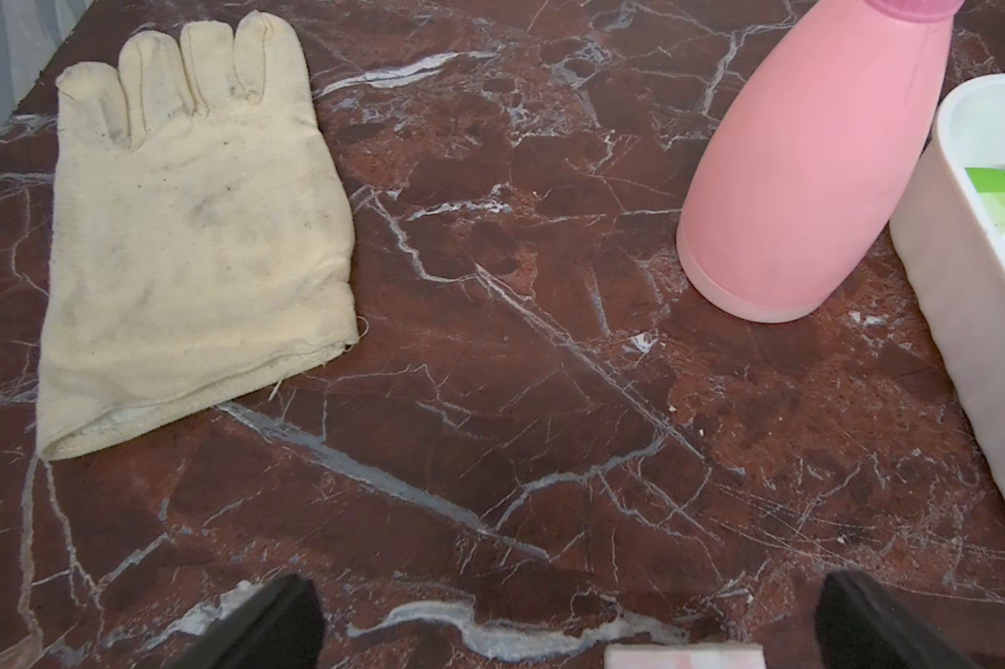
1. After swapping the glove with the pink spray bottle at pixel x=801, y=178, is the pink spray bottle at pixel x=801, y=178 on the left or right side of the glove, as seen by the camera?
left
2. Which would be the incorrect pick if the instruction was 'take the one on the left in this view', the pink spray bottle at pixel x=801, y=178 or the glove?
the pink spray bottle
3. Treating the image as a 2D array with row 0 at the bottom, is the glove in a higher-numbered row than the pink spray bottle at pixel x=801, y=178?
no
